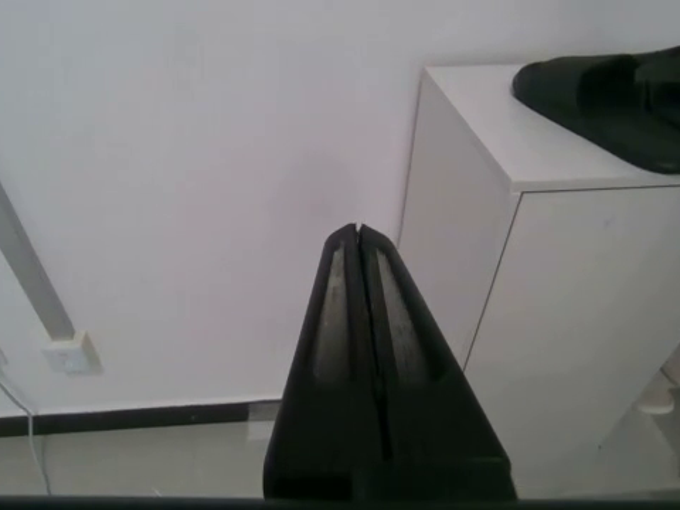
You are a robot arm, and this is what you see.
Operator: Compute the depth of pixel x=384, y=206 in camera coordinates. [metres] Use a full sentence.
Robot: Measured from the camera, pixel x=384, y=206 is 0.607 m away.
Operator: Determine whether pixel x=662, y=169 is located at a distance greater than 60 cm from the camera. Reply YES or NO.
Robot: NO.
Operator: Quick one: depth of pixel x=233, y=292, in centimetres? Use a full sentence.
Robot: Measured from the camera, pixel x=233, y=292 is 66.5 cm away.
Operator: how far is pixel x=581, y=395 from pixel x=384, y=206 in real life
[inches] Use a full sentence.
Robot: From pixel x=384, y=206 to pixel x=581, y=395 it is 12.3 in.
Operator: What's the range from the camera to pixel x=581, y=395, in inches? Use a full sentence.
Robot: From the viewpoint of this photo, pixel x=581, y=395 is 20.0 in away.
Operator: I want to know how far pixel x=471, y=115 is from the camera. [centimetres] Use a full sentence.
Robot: The depth of pixel x=471, y=115 is 39.5 cm.
